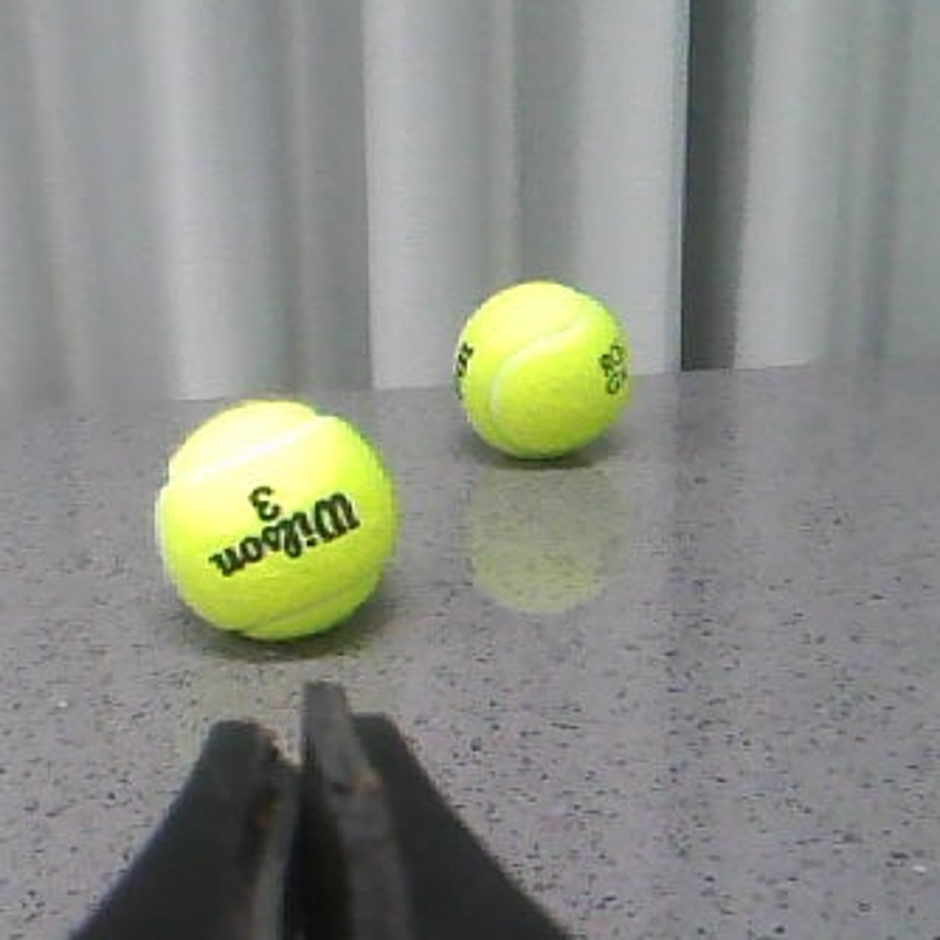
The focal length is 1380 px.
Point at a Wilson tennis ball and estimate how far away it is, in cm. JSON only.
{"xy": [538, 353], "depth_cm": 51.0}
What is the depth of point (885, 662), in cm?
36.0
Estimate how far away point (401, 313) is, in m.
0.653
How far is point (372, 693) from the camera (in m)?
0.362
